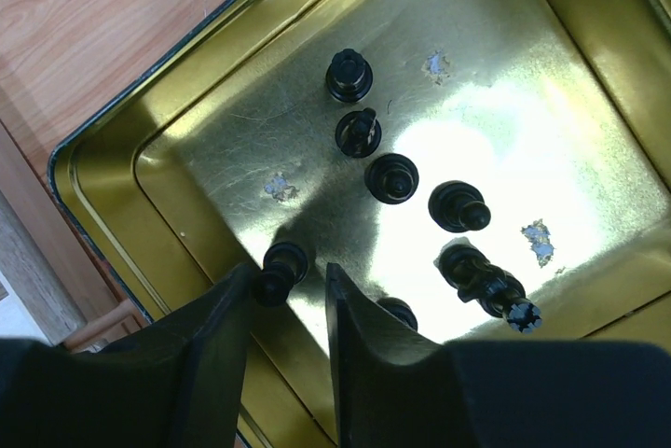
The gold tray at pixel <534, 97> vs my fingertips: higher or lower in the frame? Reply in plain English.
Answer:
In the frame, the gold tray at pixel <534, 97> appears higher than the fingertips.
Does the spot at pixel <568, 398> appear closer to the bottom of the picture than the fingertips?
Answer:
Yes.
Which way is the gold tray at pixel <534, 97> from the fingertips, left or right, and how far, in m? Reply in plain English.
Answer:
The TCP must translate sideways to align with the gold tray at pixel <534, 97>, by 0.091 metres to the right.
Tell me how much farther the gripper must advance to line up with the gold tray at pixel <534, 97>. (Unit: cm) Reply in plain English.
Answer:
The axial distance from the jaws to the gold tray at pixel <534, 97> is 5.0 centimetres.
